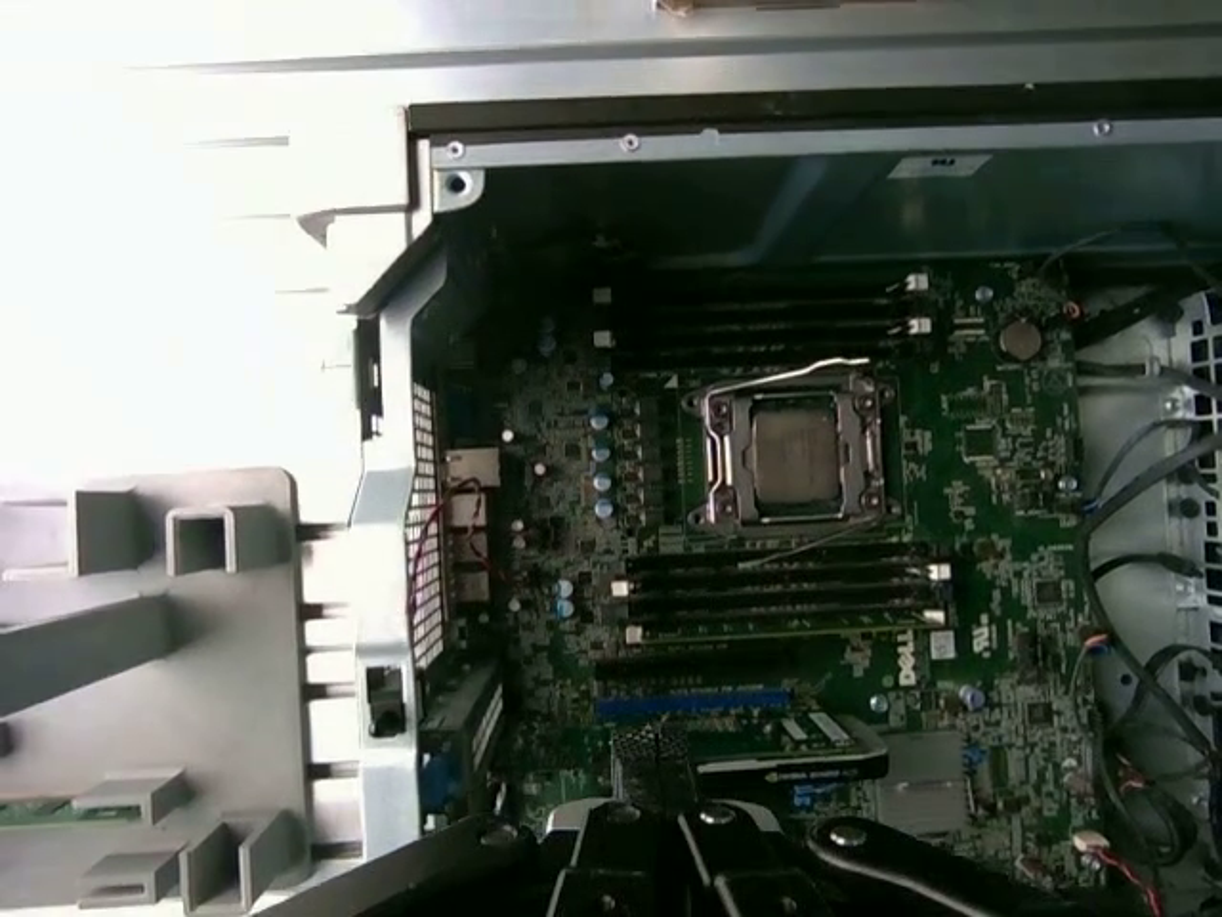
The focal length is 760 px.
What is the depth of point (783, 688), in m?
0.358
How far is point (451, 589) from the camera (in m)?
0.341
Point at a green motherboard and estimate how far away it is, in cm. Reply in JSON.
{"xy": [867, 660], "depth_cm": 36.1}
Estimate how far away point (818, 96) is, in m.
0.215
